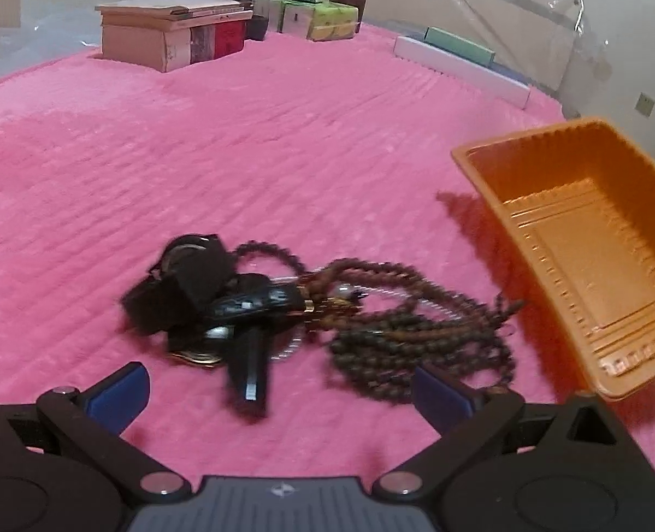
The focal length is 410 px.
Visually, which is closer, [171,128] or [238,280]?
[238,280]

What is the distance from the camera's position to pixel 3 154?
0.29 metres

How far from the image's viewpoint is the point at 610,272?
1.005ft

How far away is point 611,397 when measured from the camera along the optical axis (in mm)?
187

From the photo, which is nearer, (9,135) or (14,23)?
(9,135)

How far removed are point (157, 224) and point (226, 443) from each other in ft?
0.54

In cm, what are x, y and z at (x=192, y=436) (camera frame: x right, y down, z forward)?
(-5.9, 7.6, 16.3)

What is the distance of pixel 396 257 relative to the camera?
11.56 inches

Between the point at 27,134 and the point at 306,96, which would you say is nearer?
the point at 27,134

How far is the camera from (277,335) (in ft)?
0.69

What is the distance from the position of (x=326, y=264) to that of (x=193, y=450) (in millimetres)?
150

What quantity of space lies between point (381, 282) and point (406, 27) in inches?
65.86

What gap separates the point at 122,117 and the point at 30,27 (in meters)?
0.85

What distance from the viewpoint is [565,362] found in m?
0.24

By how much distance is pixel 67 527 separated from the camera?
0.134 feet

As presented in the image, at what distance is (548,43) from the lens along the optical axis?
134.0 cm

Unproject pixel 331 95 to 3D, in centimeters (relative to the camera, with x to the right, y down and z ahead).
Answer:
(0.9, -24.0, 54.3)

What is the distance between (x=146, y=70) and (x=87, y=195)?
344 millimetres

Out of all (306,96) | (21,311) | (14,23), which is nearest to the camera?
(21,311)

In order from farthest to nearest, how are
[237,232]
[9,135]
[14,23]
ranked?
[14,23]
[9,135]
[237,232]

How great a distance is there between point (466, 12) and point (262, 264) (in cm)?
169.7

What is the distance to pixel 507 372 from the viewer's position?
225 millimetres

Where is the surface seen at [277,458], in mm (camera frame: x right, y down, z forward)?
(-21, 85, 166)
